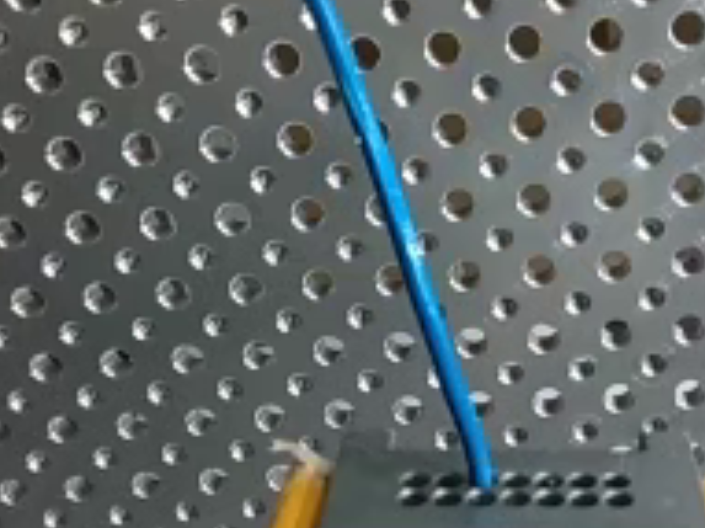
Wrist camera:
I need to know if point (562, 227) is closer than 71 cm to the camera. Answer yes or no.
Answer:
Yes
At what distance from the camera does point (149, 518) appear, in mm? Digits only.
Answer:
341
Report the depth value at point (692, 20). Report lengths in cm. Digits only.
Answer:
26.7
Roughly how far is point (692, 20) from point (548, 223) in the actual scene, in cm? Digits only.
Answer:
6.2
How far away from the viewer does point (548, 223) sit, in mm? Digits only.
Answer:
289
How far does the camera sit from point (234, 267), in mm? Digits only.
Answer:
307
